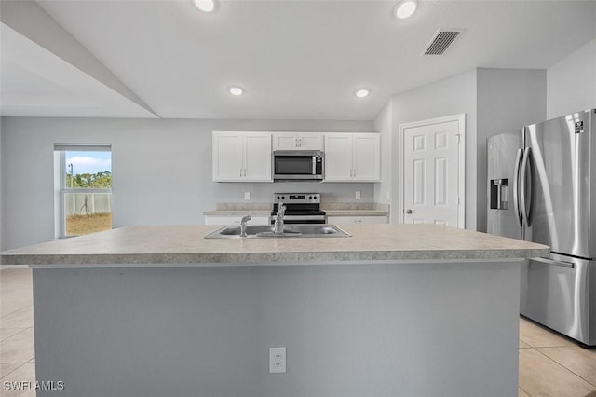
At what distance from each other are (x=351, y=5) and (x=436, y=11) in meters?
0.70

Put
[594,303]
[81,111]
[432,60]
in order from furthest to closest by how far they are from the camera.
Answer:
[81,111] → [432,60] → [594,303]

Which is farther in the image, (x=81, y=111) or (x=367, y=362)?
(x=81, y=111)

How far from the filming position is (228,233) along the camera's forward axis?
1717mm

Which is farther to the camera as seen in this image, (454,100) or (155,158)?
(155,158)

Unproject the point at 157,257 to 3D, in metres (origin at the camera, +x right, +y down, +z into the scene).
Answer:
(-0.56, 0.24, 1.08)

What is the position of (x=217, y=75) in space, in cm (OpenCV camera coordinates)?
(-92, -140, 307)

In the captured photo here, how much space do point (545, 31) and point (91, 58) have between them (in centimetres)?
426

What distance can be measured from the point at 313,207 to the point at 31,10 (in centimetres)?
348

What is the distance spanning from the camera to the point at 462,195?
3014mm

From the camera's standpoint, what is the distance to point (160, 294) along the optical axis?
4.17 ft

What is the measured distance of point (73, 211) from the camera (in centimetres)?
437

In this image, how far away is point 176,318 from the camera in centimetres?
127

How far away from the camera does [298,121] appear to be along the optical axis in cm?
439

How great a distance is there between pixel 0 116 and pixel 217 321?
5.39 metres

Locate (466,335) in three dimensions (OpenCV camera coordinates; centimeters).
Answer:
(83, 68, 133)

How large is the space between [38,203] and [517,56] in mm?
6690

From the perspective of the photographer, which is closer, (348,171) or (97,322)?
(97,322)

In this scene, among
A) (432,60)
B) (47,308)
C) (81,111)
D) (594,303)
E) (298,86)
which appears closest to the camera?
(47,308)

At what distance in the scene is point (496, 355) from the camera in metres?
1.34

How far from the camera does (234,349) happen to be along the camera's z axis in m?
1.29

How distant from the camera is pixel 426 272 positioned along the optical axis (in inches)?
52.2

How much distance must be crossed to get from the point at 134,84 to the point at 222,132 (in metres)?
1.16
